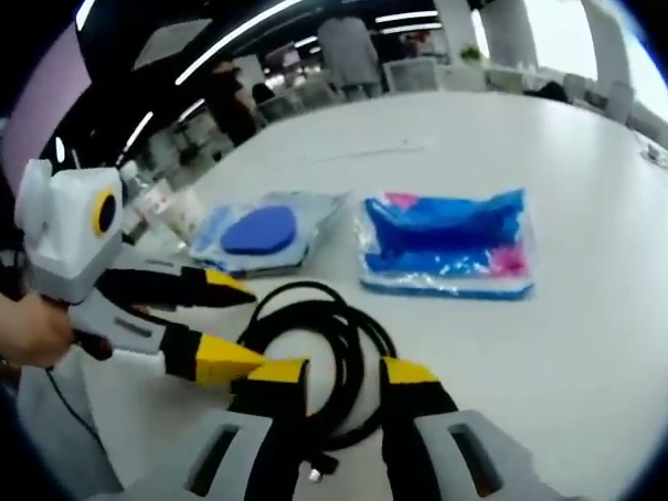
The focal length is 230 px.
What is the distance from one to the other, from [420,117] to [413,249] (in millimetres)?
423

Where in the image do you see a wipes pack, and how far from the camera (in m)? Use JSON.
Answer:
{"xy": [263, 228], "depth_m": 0.257}

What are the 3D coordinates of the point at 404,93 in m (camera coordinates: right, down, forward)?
(0.590, -1.351, 1.605)

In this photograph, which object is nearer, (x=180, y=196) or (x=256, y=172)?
(x=180, y=196)

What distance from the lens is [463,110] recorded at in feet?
1.389

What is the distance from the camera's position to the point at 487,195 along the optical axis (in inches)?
7.83

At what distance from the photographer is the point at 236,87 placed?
1.862m

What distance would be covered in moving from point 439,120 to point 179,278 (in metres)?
0.506

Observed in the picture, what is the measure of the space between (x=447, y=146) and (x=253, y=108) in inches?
98.87

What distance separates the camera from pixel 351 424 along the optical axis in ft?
0.342

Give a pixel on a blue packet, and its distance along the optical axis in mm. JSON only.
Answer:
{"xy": [451, 242], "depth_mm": 156}

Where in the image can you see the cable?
(352, 366)

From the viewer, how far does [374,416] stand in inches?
3.93

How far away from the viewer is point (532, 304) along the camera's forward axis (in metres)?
0.113

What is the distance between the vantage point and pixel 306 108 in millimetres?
2127

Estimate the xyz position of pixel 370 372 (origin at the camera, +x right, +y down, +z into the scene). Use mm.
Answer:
(21, 73, 125)

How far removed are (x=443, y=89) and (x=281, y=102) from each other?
1653 millimetres

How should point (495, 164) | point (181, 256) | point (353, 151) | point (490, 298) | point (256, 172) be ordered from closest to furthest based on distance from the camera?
point (490, 298) < point (495, 164) < point (181, 256) < point (353, 151) < point (256, 172)

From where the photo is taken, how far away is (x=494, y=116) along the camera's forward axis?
364mm
